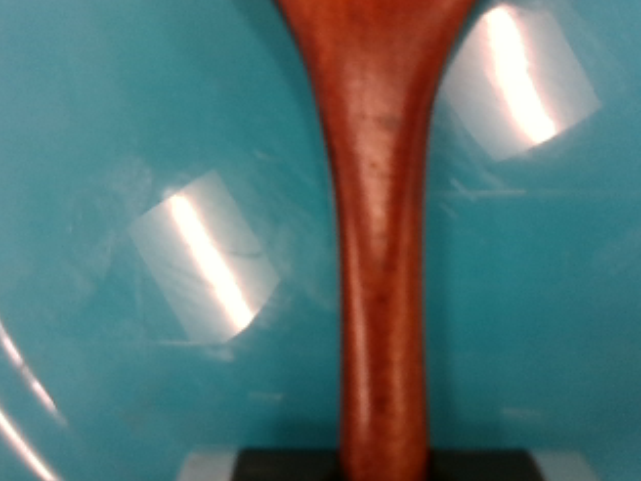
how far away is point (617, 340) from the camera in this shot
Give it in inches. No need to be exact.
3 inches
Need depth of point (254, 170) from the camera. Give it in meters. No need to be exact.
0.07 meters
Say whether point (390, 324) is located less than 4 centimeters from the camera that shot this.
no
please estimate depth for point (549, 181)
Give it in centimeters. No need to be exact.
7 centimeters
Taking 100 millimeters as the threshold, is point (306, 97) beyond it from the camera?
no
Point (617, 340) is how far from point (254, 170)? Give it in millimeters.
44 millimeters
